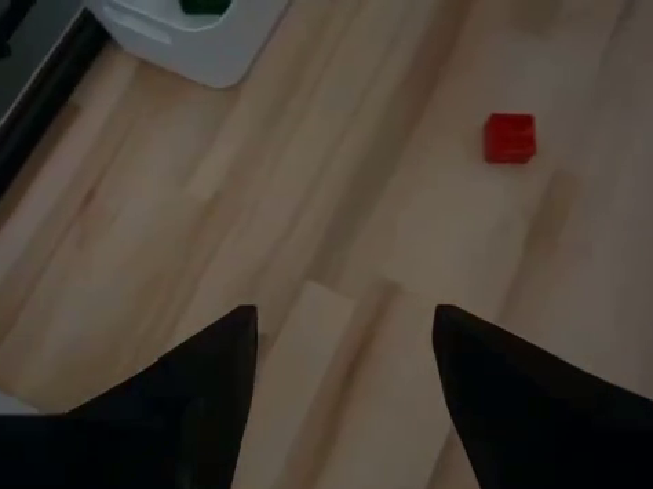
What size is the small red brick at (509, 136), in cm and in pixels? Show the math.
Actual span ≈ 3.8 cm
Edge pixels: (509, 113), (509, 164)
Span in the image = 164 - 113 = 51 px
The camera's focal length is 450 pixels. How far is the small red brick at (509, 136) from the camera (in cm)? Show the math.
Distance = focal length * actual span / span in the image = 450 * 3.8 / 51 = 33.5 cm
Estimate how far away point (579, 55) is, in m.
0.366
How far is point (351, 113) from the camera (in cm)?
36.3
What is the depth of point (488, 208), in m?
0.340
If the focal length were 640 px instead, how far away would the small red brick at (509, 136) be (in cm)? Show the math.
Distance = focal length * actual span / span in the image = 640 * 3.8 / 51 = 47.7 cm
